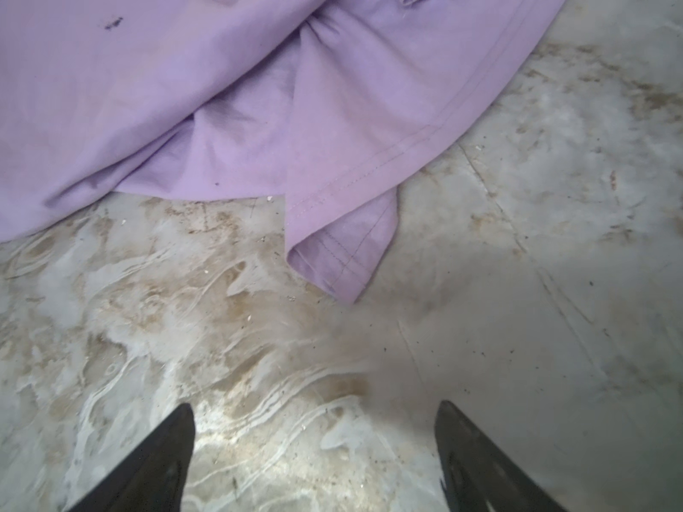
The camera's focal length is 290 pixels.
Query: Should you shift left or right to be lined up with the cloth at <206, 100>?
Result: left
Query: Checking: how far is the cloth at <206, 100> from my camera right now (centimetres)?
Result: around 18.0 cm
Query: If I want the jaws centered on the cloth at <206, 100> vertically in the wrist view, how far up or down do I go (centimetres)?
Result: 8.7 cm up
